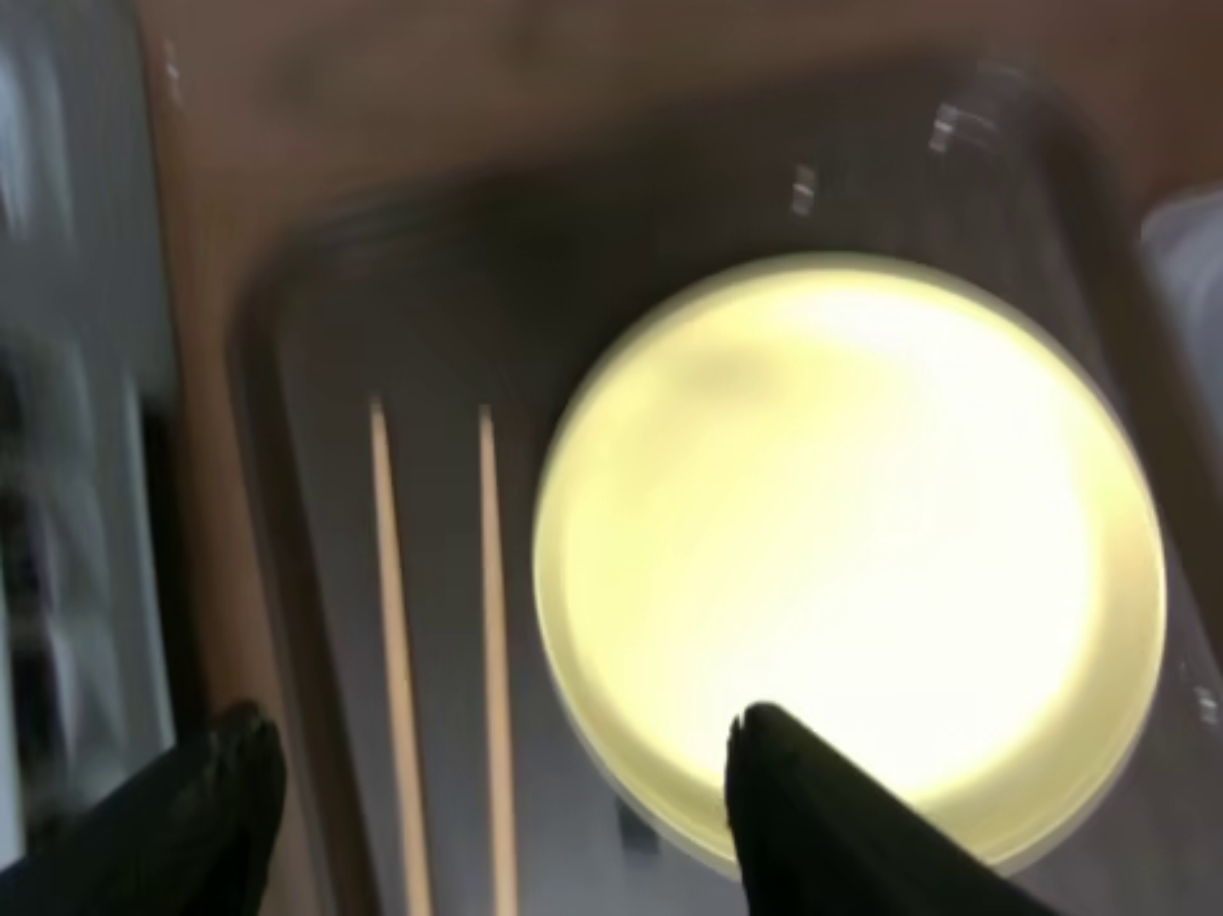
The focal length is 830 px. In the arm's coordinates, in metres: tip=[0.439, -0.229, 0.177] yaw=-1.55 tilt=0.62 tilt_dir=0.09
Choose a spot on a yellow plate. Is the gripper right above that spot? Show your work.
Yellow plate: at (853, 543)
Where the gripper would land: (516, 650)
Offset right in the picture: about 0.109 m
Offset up in the picture: about 0.035 m
Picture right, in the arm's axes = (cos(yaw), sin(yaw)) = (cos(-1.55), sin(-1.55)) = (0.021, -1.000)
Picture up, in the arm's axes = (-sin(yaw), cos(yaw)) = (1.000, 0.021)
Move = offset right * picture right + offset up * picture up = 0.109 * (0.021, -1.000) + 0.035 * (1.000, 0.021) = (0.037, -0.108) m
New position = tip + move = (0.439, -0.229) + (0.037, -0.108) = (0.476, -0.337) m
Length of the move = sqrt(0.037^2 + (-0.108)^2) = 0.114 m
Lined up (within 0.02 m)? 0.114 >= 0.02, so no
